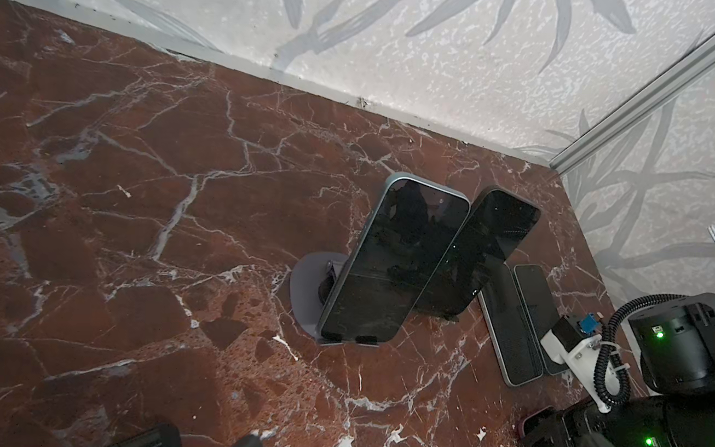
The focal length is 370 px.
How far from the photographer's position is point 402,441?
0.32 meters

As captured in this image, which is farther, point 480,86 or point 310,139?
point 480,86

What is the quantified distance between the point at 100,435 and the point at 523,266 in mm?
478

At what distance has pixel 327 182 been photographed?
424 millimetres

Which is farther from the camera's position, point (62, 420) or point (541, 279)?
point (541, 279)

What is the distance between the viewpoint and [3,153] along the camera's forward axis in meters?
0.30

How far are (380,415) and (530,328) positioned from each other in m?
0.25

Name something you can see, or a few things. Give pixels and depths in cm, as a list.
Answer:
- grey stand (303, 288): 35.0 cm
- light-blue phone (393, 261): 27.4 cm
- black phone (484, 248): 33.7 cm

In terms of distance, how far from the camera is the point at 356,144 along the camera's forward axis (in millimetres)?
471

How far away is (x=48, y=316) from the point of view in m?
0.27

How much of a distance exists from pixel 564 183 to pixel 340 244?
0.61 meters

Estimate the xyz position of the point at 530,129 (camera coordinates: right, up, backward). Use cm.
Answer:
(33.3, 17.0, -66.9)

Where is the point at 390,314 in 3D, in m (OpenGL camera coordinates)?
(0.029, -0.072, -0.306)

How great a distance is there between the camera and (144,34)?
1.353ft

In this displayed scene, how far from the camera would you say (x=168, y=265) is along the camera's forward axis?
0.31 meters

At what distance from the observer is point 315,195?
40.7 cm

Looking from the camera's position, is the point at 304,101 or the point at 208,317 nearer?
the point at 208,317

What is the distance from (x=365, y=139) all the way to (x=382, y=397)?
0.956 feet
